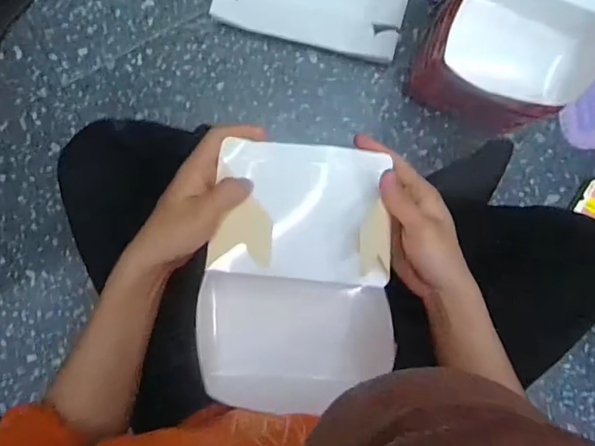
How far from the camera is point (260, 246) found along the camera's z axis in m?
0.455

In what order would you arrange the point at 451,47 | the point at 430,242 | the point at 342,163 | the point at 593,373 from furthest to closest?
the point at 593,373 > the point at 451,47 > the point at 342,163 > the point at 430,242

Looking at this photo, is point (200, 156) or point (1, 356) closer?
point (200, 156)

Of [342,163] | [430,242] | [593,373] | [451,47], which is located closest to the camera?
[430,242]

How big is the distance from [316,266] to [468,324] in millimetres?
154

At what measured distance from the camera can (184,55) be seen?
78.3 centimetres

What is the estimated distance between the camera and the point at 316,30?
2.548 ft

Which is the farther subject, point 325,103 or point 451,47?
point 325,103

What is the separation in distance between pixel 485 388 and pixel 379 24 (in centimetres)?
56.1

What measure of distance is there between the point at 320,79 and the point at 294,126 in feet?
0.286

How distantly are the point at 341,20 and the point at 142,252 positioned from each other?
536 millimetres

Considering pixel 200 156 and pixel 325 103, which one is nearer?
pixel 200 156

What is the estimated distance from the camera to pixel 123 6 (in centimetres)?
78.5

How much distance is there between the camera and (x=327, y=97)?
0.783 m

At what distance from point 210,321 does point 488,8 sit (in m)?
0.496

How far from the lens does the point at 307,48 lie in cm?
78.4

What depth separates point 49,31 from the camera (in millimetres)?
785

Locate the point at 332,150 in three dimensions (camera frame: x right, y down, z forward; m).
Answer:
(0.035, -0.073, 0.491)

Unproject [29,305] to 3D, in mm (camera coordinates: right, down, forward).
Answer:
(-440, 136, 781)

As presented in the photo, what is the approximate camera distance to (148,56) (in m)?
0.783

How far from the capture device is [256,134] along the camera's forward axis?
45.6 cm

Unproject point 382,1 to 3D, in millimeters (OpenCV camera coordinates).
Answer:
(135, -351, 767)

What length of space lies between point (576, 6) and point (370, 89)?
29.1 centimetres
